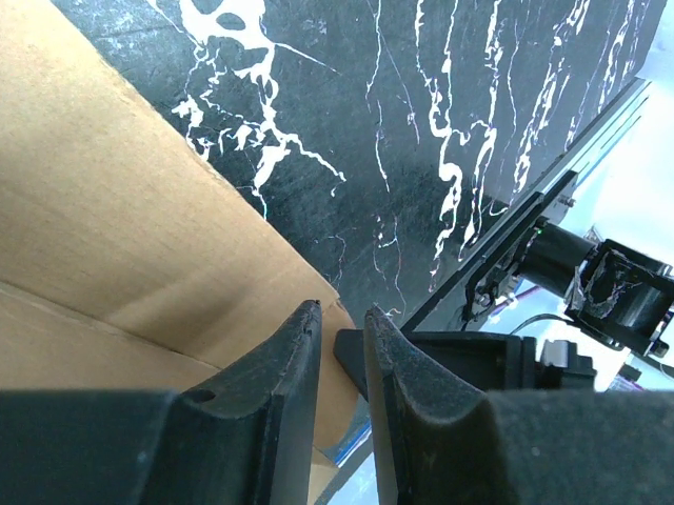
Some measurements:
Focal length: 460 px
the surface at <197, 284> distance from viewpoint - 16.3 centimeters
the surface at <380, 206> distance to camera - 24.1 centimeters
additional distance the surface at <274, 175> beyond the surface at <302, 344> - 7.0 centimeters
larger camera distance the surface at <33, 106> or the surface at <284, 419> - the surface at <33, 106>
depth to the surface at <350, 411> - 20.1 centimeters
range the surface at <380, 206> to the surface at <33, 106> - 16.4 centimeters
